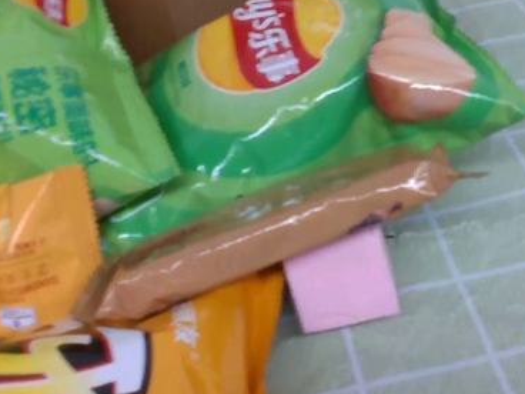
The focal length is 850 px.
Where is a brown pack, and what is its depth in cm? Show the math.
Location: (308, 210)
Opposite edges: (77, 304), (447, 156)
Apparent size = √((447 − 77)² + (304 − 156)²) = 399 px
Physical size ≈ 13.6 cm
Depth = focal length × physical size ÷ apparent size = 850 × 13.6 ÷ 399 = 29.0 cm
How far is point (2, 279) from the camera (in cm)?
31.6
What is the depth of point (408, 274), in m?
0.34
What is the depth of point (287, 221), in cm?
28.2
